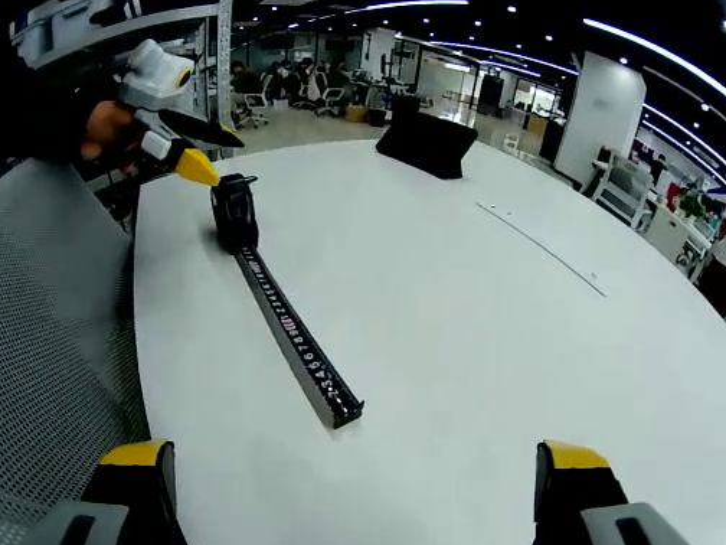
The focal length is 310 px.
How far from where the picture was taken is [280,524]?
139 mm

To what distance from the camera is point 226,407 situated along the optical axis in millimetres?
202

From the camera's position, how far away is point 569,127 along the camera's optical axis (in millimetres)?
3690

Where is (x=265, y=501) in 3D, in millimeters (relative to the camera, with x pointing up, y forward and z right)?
(-148, 151, -62)

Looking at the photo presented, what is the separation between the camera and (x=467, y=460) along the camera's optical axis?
18.8cm

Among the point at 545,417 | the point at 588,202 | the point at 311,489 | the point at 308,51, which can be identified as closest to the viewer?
the point at 311,489

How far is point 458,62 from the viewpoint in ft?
16.027

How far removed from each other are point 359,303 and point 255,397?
14.1 centimetres

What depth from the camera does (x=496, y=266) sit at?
397 millimetres

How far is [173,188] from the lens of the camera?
516 mm

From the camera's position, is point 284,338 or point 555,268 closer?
point 284,338

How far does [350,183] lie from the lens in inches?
22.12

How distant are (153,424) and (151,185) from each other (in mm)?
565

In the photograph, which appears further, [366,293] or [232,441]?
[366,293]

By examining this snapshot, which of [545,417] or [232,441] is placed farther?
[545,417]

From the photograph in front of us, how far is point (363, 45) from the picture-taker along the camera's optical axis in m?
4.749

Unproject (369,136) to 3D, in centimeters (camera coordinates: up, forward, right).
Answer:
(183.8, 383.4, 10.6)

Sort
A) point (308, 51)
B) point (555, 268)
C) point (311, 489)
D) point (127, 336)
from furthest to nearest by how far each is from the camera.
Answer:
point (308, 51)
point (555, 268)
point (127, 336)
point (311, 489)

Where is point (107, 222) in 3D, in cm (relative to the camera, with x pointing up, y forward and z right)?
(8.2, 31.6, -35.7)

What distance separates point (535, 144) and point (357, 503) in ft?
19.552

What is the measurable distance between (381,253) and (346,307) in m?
0.110

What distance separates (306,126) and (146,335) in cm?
456.1

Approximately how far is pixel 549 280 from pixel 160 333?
1.629 ft
